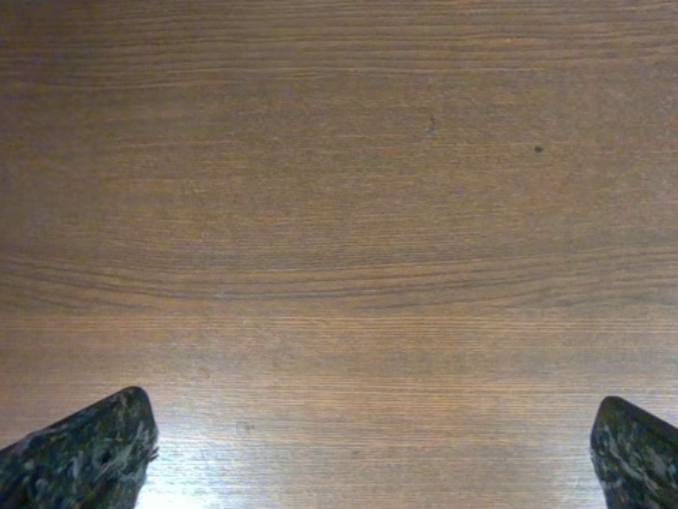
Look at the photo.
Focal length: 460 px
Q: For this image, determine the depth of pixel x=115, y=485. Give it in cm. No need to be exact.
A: about 9 cm
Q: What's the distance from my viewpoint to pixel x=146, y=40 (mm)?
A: about 368 mm
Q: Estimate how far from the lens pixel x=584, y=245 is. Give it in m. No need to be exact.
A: about 0.31 m
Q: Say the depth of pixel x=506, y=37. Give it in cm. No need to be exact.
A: about 32 cm
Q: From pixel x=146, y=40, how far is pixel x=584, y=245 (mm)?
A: about 364 mm
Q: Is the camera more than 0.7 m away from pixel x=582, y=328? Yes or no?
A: no
